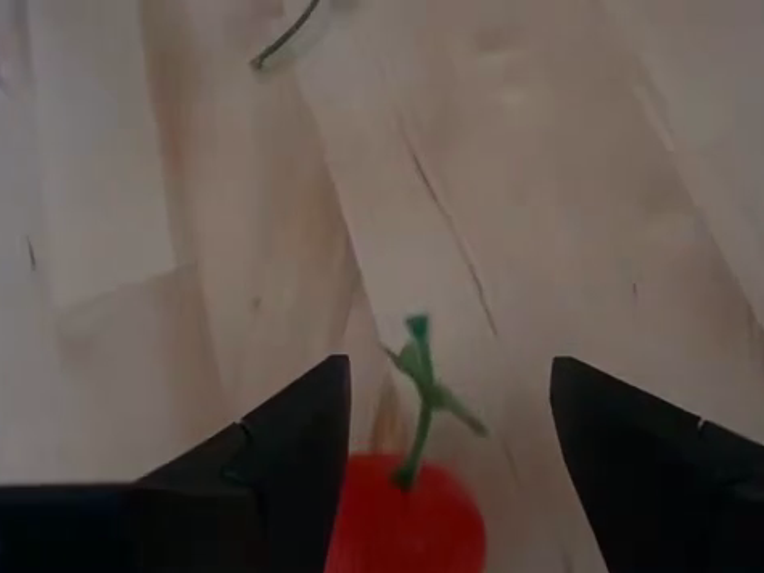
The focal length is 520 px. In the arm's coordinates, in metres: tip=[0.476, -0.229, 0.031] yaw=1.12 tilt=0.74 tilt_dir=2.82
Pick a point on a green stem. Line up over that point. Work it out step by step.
Green stem: pixel (430, 393)
Spot straight below the gripper: (456, 407)
Error right in the image ≈ -0.007 m
Error up in the image ≈ 0.005 m
Image right, in the arm's axes = (cos(yaw), sin(yaw)) = (cos(1.12), sin(1.12)) = (0.436, 0.900)
Image up, in the arm's axes = (-sin(yaw), cos(yaw)) = (-0.900, 0.436)
Move = error right * image right + error up * image up = -0.007 * (0.436, 0.900) + 0.005 * (-0.900, 0.436) = (-0.008, -0.004) m
New position = tip + move = (0.476, -0.229) + (-0.008, -0.004) = (0.468, -0.233) m
Distance to move = sqrt((-0.008)^2 + (-0.004)^2) = 0.009 m
Lined up already (within 0.02 m)? 0.009 < 0.02, so yes
